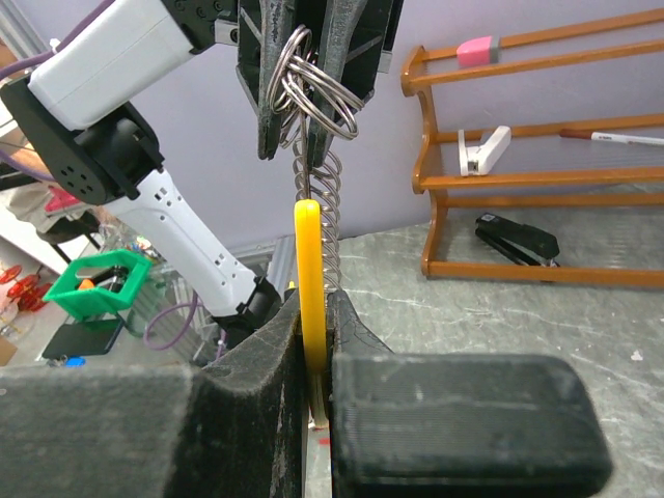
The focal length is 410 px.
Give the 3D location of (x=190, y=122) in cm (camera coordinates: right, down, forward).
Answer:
(-26.6, -21.9, 72.2)

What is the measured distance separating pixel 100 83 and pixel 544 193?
67.4 centimetres

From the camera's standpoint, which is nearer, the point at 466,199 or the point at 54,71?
the point at 54,71

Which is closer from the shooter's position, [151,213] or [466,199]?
[151,213]

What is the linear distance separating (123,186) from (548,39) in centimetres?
53.8

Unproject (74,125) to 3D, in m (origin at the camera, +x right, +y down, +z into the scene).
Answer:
(-0.240, -0.110, 0.365)

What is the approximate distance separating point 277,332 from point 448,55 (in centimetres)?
58.3

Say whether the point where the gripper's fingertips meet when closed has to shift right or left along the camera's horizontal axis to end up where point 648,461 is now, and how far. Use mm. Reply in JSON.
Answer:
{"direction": "right", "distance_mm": 25}

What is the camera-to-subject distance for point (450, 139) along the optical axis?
66.1 cm

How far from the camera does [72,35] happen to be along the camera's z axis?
1.090ft

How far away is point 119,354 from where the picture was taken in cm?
76.0

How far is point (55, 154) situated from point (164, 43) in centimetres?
17.1

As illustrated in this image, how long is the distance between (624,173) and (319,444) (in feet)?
1.644

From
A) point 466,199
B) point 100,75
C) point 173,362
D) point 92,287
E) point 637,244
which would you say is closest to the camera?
point 100,75

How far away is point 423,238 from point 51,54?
23.06 inches

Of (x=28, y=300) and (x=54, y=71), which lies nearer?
(x=54, y=71)

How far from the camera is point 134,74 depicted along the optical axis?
12.59 inches

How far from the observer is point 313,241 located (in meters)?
0.094

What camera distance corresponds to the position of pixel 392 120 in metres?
0.685

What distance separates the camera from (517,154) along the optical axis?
616 mm

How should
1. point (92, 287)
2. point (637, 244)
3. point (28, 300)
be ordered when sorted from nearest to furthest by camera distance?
point (637, 244) → point (92, 287) → point (28, 300)

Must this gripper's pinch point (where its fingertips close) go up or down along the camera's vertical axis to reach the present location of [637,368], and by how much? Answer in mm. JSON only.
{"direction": "down", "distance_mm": 127}

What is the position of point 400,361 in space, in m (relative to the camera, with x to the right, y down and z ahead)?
(0.005, 0.010, 0.034)

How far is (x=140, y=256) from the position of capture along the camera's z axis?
2.916ft

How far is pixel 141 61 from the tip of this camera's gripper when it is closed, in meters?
0.271

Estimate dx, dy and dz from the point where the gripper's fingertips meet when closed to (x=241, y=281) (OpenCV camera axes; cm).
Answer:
(-12.4, 2.9, 37.6)

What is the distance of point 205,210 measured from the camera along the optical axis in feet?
2.785
